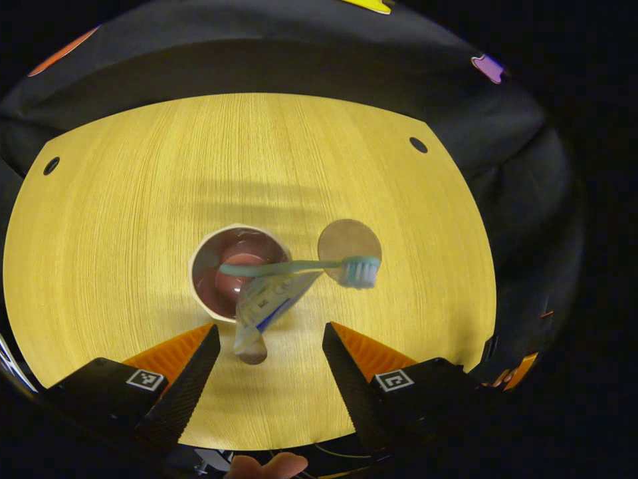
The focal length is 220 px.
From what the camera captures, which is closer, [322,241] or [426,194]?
[322,241]

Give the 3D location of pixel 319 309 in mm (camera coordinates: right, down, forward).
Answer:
(4, 89, 230)

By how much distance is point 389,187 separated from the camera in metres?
0.318

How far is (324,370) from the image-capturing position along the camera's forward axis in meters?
0.210

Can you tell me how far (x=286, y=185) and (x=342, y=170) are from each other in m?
0.092

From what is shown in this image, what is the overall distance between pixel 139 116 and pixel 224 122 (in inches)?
7.49

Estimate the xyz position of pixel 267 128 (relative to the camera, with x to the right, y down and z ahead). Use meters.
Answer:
(-0.072, -0.201, 0.288)

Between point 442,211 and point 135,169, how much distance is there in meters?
0.531

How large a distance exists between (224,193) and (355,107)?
1.236 ft

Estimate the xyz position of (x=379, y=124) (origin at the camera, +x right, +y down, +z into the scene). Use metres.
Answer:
(0.147, -0.282, 0.390)

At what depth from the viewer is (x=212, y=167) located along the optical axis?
0.781 feet

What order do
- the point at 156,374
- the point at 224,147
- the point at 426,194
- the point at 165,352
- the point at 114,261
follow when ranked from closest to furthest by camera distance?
the point at 156,374 < the point at 165,352 < the point at 114,261 < the point at 224,147 < the point at 426,194

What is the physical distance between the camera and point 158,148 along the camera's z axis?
0.220m

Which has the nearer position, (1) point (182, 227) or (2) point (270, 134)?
(1) point (182, 227)

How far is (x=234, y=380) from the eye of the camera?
17.5cm

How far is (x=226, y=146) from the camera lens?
25.5cm

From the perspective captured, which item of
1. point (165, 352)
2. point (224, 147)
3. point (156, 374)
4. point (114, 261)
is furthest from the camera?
point (224, 147)

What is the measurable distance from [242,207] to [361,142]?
0.816 ft

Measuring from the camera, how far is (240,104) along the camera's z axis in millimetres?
295

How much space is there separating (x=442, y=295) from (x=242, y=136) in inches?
16.59

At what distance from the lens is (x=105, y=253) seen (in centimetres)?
15.9

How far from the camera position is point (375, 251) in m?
0.272

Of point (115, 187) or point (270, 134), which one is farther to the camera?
point (270, 134)
